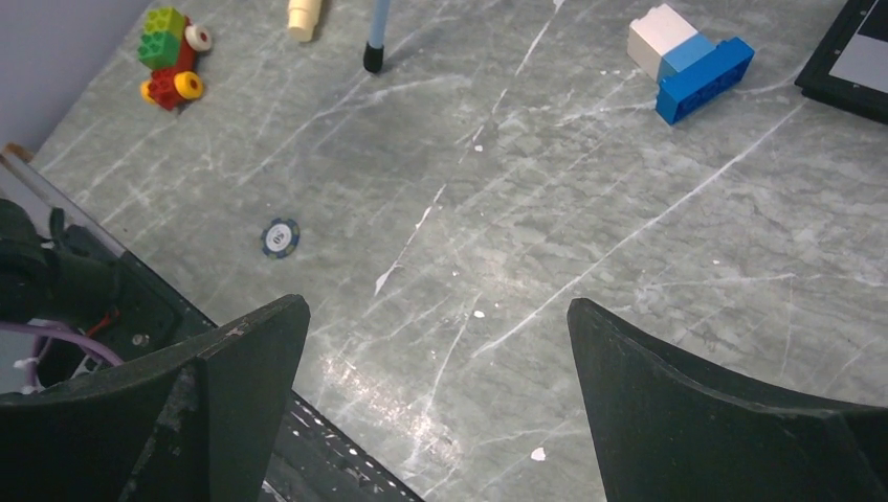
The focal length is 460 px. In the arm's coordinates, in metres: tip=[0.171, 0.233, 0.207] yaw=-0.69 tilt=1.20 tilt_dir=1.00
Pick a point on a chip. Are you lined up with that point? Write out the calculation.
Chip: pixel (282, 232)
Spot straight below the gripper: (526, 356)
Gap right in the image ≈ -0.218 m
Gap up in the image ≈ 0.115 m
Image right, in the arm's axes = (cos(yaw), sin(yaw)) = (cos(-0.69), sin(-0.69)) = (0.771, -0.637)
Image up, in the arm's axes = (-sin(yaw), cos(yaw)) = (0.637, 0.771)
Move = gap right · image right + gap up · image up = -0.218 · (0.771, -0.637) + 0.115 · (0.637, 0.771) = (-0.095, 0.228) m
Target = tip + move = (0.171, 0.233) + (-0.095, 0.228) = (0.076, 0.461) m
Distance to move = √((-0.095)² + 0.228²) = 0.247 m
Lined up (within 0.02 m)? 0.247 ≥ 0.02, so no
